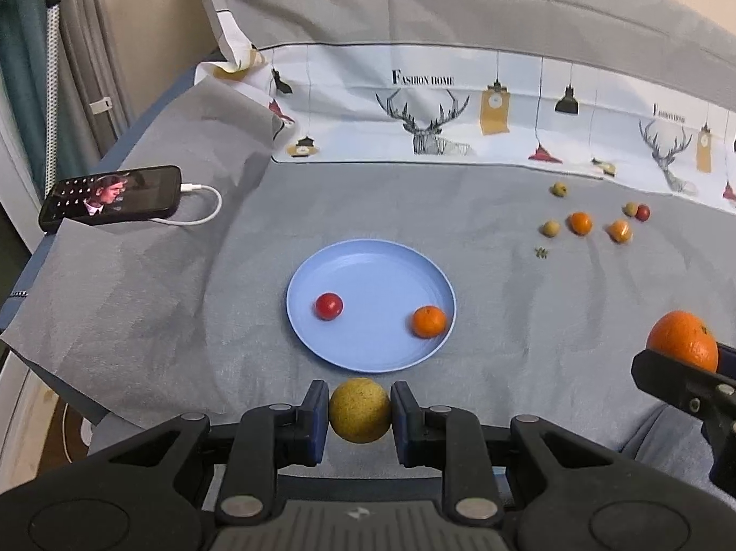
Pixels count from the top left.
Suppose you tipped the photo onto its side so its top edge faced right. Which of the phone or the printed deer pillowcase would sit nearer the left edge?

The phone

Sweeping a vertical line from the image's left edge toward its right, would it reach the small red fruit located at [329, 306] before the phone?

No

Suppose each object is pasted where the other one was. Is the small orange located at [428, 322] now to the left or right of the phone?

Left

If this image were displayed normally, would the printed deer pillowcase show up on the right or left half?

Right

Reading this image like a line of Arabic text, which would you reach first, the small red fruit located at [329, 306] or the printed deer pillowcase?

The printed deer pillowcase

If a grayscale depth render shows close things white and distant things black, which would be whiter, the yellow-brown round fruit located at [360, 410] or the printed deer pillowcase?

The yellow-brown round fruit

